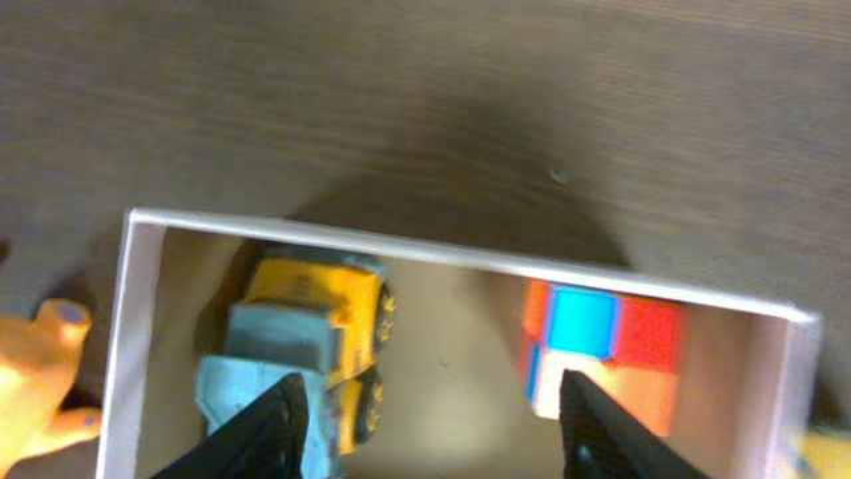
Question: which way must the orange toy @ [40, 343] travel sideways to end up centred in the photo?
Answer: Right.

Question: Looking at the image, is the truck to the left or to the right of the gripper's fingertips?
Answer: Left.

